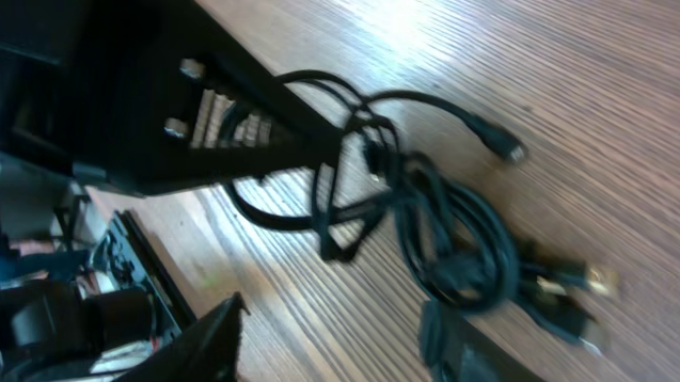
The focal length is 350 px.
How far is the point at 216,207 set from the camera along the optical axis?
0.374 meters

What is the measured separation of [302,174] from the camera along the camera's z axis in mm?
314

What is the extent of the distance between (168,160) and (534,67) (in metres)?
0.221

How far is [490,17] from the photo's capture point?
23.3 cm

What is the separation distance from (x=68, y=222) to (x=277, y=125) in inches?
107.82

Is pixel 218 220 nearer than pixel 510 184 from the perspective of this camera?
No

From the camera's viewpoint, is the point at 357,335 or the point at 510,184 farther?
the point at 357,335

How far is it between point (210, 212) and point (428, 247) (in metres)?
0.246

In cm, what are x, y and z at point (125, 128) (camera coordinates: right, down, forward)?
(-6.2, -1.8, 9.8)

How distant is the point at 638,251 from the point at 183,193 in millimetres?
412

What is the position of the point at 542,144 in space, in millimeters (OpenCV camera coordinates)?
(127, -29, 216)

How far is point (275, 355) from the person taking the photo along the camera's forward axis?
0.328m

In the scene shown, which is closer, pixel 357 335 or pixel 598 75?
pixel 598 75

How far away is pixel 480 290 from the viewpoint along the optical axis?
0.685 feet

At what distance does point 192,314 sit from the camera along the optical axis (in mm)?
393

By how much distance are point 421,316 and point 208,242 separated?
0.243 m

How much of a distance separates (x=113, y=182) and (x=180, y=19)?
54 millimetres

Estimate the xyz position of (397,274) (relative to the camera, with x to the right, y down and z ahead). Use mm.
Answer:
(44, 64, 265)

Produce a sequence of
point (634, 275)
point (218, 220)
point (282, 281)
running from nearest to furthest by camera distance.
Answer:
point (634, 275) → point (282, 281) → point (218, 220)

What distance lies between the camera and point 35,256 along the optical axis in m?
1.781

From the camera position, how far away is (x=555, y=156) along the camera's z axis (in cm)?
21.3

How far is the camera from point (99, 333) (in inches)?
12.99

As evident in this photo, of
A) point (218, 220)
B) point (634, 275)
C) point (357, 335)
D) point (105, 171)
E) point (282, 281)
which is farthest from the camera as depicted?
point (218, 220)
